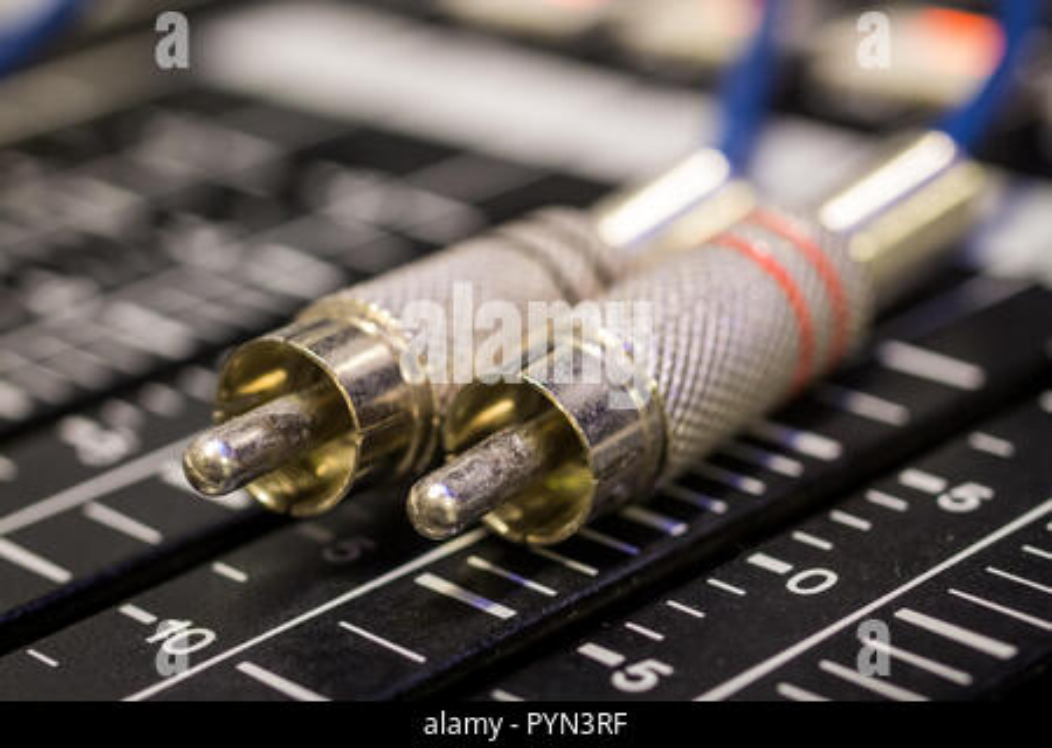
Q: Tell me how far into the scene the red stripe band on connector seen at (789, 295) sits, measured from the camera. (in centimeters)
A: Approximately 14.2 cm
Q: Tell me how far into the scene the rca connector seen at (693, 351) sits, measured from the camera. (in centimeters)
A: Approximately 13.5 cm
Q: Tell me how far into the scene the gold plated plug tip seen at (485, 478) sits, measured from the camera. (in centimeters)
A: Approximately 12.5 cm
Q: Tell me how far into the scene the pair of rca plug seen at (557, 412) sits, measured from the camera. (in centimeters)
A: Approximately 13.1 cm
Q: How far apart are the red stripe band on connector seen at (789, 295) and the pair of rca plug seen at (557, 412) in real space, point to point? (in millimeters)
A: Approximately 18 mm
